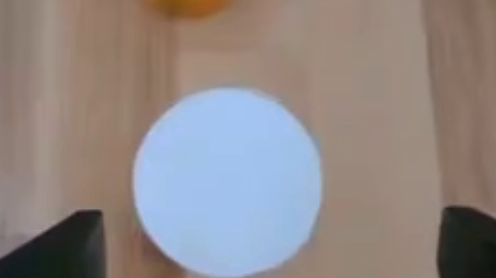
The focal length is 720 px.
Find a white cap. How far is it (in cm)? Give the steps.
Pixel: (228, 182)
Endpoints: (133, 184), (322, 184)
Size in pixels = 322 - 133 = 189 px
Actual size: about 4.5 cm
Depth = focal length * actual size / size in pixels = 720 * 4.5 / 189 = 17.1 cm
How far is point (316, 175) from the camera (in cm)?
17.2
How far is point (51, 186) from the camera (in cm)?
23.3
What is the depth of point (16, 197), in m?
0.23
